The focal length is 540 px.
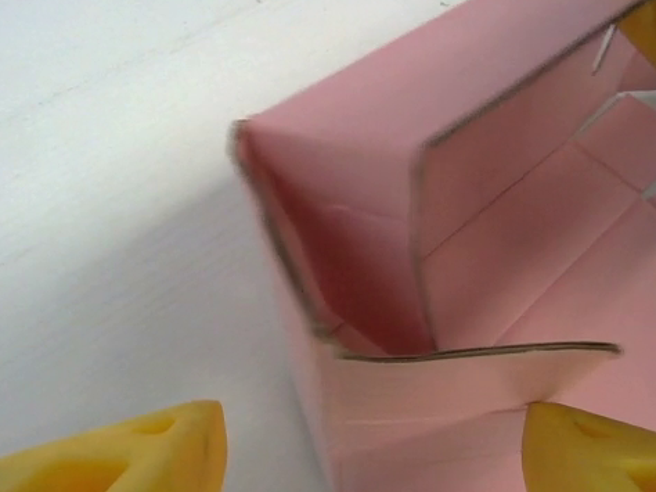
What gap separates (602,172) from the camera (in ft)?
0.680

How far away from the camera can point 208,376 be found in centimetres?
17.0

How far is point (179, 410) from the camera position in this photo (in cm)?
8.8

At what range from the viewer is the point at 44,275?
7.47 inches

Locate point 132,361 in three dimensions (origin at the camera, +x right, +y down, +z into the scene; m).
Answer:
(-0.060, 0.035, 0.173)

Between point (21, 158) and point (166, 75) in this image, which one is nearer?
point (21, 158)

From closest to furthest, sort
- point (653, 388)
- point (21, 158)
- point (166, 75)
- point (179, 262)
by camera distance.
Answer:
1. point (653, 388)
2. point (179, 262)
3. point (21, 158)
4. point (166, 75)

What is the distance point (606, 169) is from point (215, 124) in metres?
0.160

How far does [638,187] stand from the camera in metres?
0.202

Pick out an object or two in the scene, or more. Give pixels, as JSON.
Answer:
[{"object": "box", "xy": [382, 212]}]

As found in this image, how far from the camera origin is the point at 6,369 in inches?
6.79

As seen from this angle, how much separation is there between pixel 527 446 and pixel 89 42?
254mm

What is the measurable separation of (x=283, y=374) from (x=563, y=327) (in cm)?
9.2

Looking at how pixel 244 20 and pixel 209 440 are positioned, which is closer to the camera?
pixel 209 440

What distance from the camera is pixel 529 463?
0.088 m

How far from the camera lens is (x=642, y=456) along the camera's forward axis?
68 millimetres

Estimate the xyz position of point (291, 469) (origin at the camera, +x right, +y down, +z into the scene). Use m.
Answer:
(-0.010, 0.062, 0.155)
